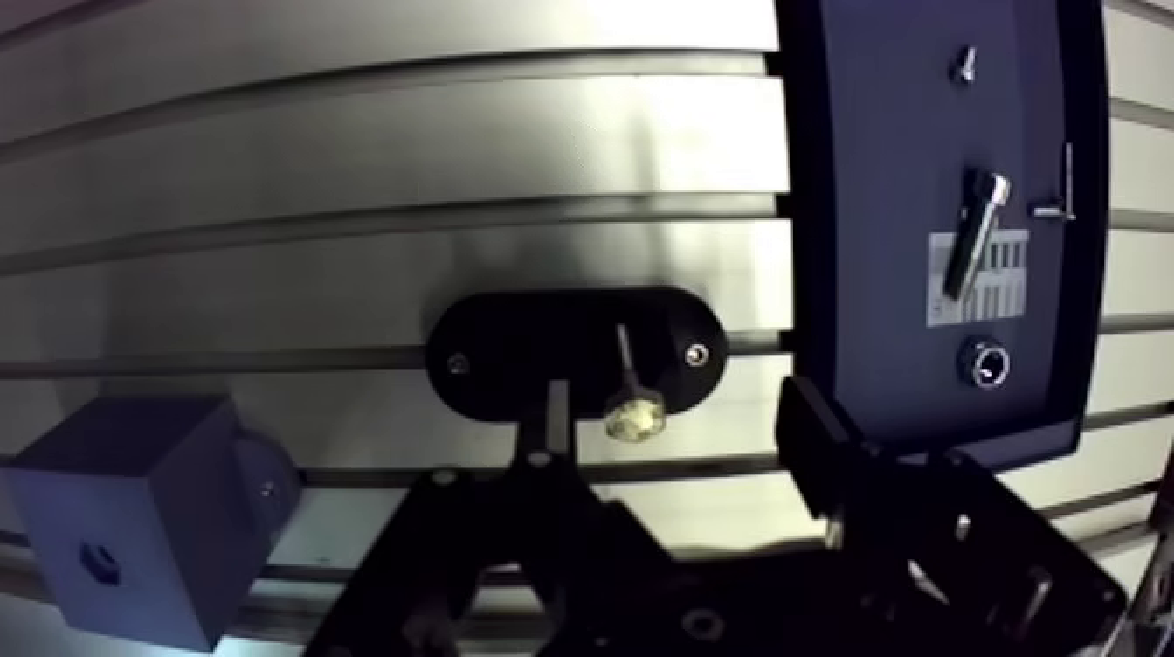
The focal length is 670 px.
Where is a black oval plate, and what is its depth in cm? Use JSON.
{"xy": [497, 350], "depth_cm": 22.5}
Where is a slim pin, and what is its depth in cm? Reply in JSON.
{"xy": [624, 371], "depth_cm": 21.2}
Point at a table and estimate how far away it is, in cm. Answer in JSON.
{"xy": [350, 156], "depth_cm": 21.7}
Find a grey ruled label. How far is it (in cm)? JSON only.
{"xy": [980, 289], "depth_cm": 22.4}
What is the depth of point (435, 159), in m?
0.218
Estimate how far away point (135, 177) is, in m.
0.216
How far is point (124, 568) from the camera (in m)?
0.187
